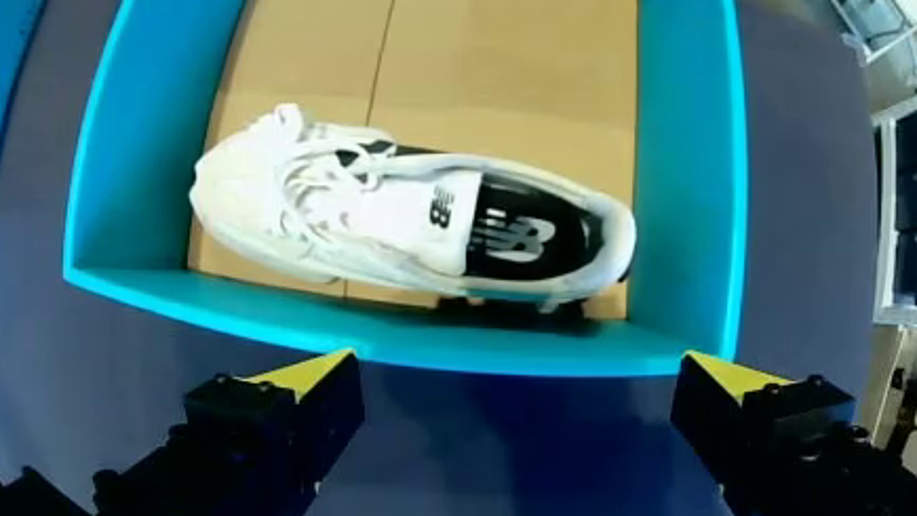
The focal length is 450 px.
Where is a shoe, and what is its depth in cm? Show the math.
Position in the image: (319, 201)
Edge pixels: (394, 287), (429, 152)
Size in pixels = sqrt((429 - 394)^2 + (287 - 152)^2) = 139 px
Physical size ≈ 7.1 cm
Depth = focal length * physical size / size in pixels = 450 * 7.1 / 139 = 23.0 cm
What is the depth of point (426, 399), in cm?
30.0
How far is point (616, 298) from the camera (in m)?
0.33
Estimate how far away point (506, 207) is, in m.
0.28
